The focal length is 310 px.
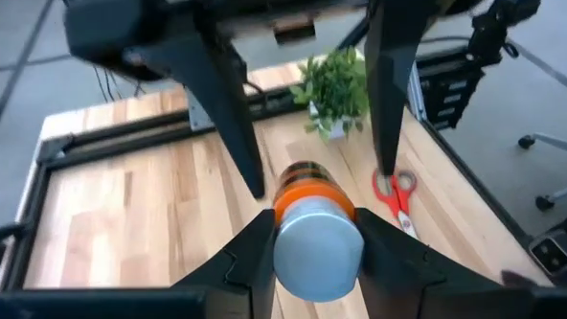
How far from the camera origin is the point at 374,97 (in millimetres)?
137

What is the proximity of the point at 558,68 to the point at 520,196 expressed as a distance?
120.0cm

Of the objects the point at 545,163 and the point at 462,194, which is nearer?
the point at 462,194

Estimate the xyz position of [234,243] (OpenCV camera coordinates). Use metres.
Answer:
(-0.012, 0.021, 0.076)

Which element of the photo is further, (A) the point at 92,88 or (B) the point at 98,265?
(A) the point at 92,88

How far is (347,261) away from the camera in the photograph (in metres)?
0.086

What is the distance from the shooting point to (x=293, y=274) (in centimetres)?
8.7

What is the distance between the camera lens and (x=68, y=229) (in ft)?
1.700

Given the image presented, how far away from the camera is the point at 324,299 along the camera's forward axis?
88 mm

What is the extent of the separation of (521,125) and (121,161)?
201.0 cm

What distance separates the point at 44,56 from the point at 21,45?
1.202ft

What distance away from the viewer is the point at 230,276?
61 millimetres

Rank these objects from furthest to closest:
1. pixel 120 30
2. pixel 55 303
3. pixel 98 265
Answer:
pixel 98 265 > pixel 120 30 > pixel 55 303

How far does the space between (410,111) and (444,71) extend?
148 mm

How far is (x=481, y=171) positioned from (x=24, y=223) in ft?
5.749

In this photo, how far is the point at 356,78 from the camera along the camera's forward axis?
51.4cm

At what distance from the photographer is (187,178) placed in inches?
22.53

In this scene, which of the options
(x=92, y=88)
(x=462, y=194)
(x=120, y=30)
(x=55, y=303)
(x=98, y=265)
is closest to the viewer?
(x=55, y=303)

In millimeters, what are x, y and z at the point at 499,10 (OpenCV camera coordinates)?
(454, -314, 647)

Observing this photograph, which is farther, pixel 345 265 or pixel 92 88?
pixel 92 88

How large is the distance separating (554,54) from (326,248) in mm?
2859

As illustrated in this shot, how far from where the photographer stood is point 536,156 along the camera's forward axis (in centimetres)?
157.4

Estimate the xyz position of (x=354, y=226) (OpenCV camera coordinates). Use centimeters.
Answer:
(2.0, 1.9, 8.6)
